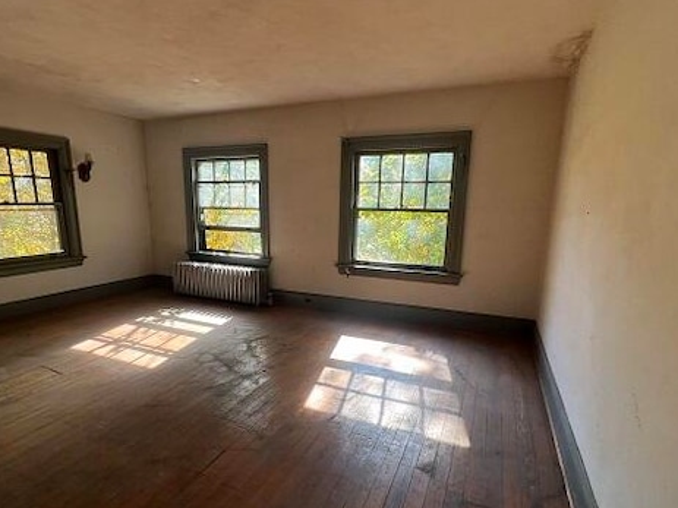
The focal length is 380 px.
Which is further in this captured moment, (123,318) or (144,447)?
(123,318)

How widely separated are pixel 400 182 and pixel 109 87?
10.9 feet

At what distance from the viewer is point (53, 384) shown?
279cm

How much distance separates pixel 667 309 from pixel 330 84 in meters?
3.62

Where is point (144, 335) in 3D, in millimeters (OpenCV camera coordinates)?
(-2096, 890, 3929)

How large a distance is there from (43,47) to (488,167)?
412 cm

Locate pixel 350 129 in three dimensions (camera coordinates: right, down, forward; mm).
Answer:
(121, -1439, 4664)

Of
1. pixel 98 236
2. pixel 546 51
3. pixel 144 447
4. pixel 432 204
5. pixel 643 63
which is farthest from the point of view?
pixel 98 236

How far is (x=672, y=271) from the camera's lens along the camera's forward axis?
1.17 meters

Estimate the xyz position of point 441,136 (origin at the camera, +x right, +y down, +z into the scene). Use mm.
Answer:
(1080, -1226, 4272)

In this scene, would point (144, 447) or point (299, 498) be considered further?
point (144, 447)

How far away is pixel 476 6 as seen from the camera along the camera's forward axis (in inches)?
101

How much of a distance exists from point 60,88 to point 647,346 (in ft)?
17.8

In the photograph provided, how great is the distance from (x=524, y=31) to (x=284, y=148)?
2.90 m

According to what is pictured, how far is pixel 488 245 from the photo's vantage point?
4247 millimetres

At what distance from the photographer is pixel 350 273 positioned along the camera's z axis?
4.83 metres

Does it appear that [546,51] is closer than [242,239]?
Yes

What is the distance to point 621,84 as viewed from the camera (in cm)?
191

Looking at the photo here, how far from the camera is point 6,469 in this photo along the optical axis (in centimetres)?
186

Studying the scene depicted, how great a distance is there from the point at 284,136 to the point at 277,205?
34.0 inches

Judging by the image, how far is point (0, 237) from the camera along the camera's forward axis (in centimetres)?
427

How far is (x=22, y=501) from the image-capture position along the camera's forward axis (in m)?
1.66

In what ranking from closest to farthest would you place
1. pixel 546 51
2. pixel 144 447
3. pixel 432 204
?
pixel 144 447 → pixel 546 51 → pixel 432 204
